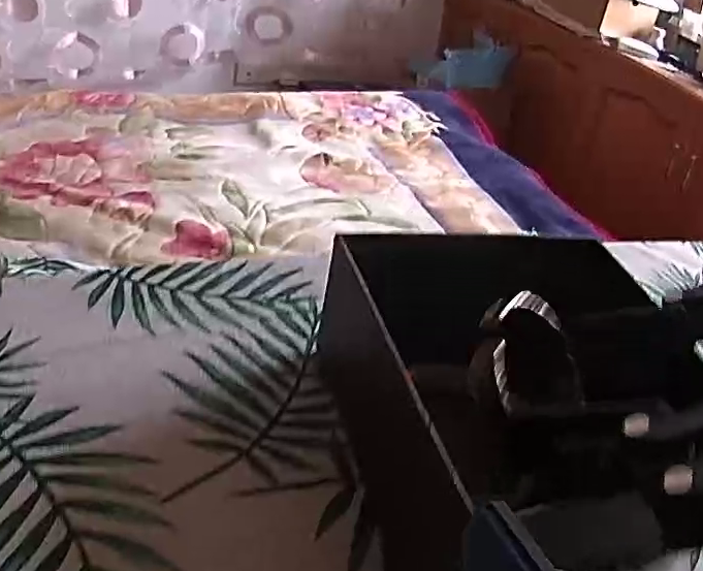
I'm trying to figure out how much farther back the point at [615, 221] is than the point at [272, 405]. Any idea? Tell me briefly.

Estimated 137.1 centimetres.

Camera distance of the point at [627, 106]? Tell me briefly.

I'd estimate 152.6 centimetres.

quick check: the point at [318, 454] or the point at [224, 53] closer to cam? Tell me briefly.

Pretty sure it's the point at [318, 454].

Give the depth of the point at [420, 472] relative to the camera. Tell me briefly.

It's about 16.9 centimetres away.

